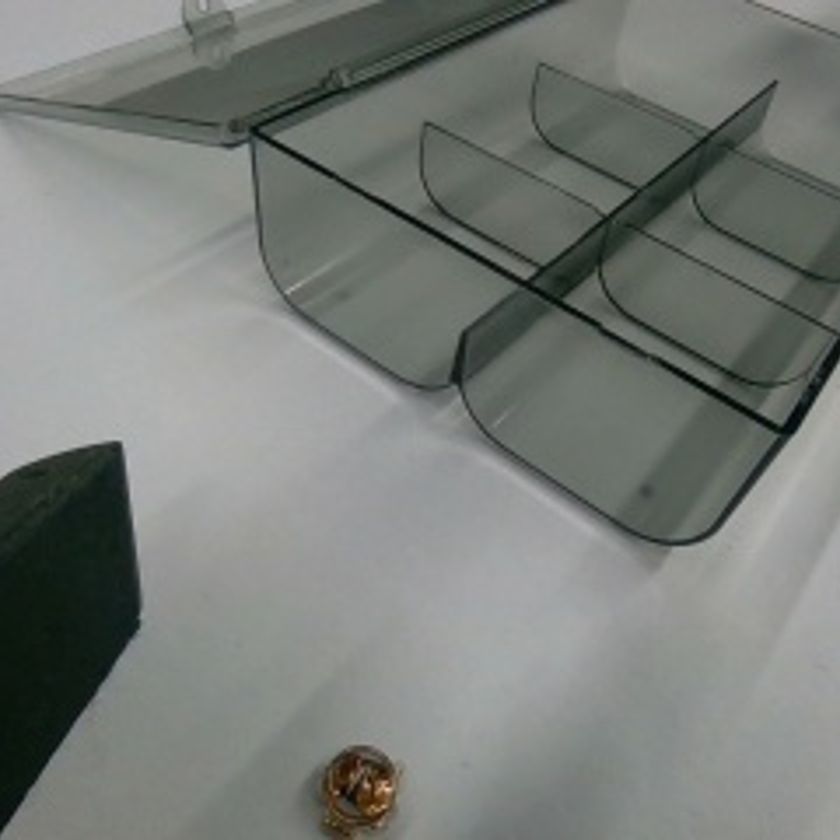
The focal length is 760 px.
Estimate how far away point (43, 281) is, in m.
0.191
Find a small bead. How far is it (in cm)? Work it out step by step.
Location: (362, 785)
Edges: (320, 792), (397, 792)
Apparent span = 397 - 320 = 77 px
True span: about 1.2 cm
Depth = focal length * true span / apparent span = 760 * 1.2 / 77 = 11.8 cm
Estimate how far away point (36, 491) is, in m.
0.073
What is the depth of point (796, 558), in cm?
16.4
